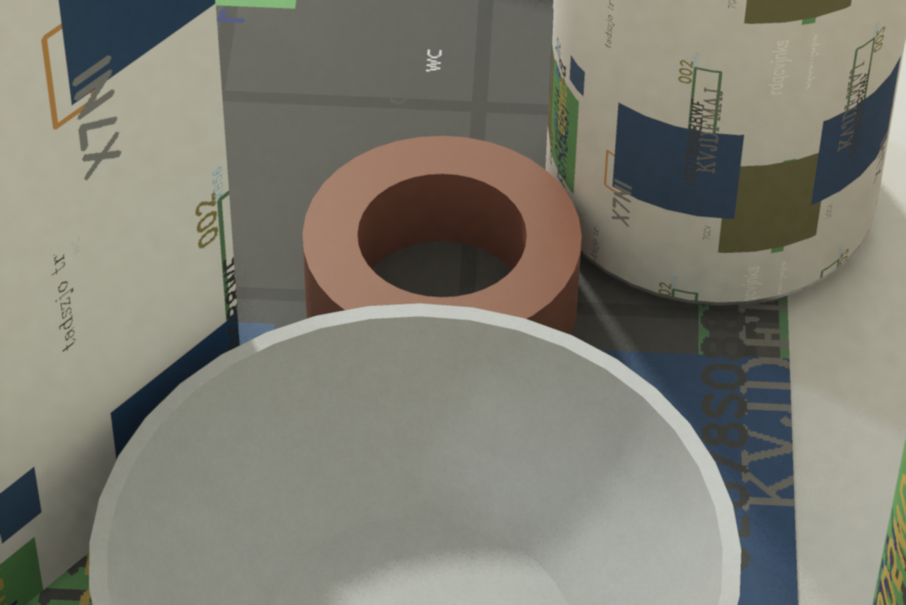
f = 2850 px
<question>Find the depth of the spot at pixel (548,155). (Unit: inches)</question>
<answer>22in.</answer>
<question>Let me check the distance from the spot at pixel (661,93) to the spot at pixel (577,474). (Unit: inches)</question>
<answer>3in.</answer>
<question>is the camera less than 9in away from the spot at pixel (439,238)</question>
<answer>No.</answer>
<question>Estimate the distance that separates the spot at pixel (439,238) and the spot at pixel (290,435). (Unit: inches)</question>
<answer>3in.</answer>
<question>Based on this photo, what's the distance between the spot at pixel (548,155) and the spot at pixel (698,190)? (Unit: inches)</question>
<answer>2in.</answer>
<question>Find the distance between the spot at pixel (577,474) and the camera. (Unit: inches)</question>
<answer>20in.</answer>
